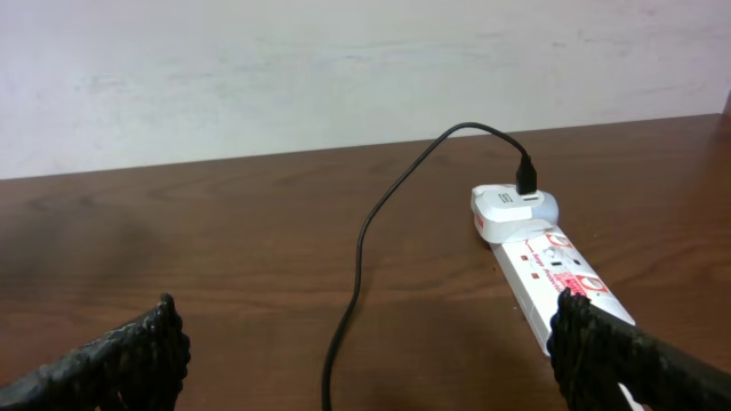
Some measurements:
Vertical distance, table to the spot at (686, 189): 0.0 cm
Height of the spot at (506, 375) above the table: 0.0 cm
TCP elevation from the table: 16.9 cm
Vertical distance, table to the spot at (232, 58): 16.0 cm
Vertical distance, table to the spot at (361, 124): 3.6 cm
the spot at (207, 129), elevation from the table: 5.7 cm
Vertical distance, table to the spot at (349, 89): 9.3 cm
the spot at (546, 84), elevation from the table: 6.8 cm
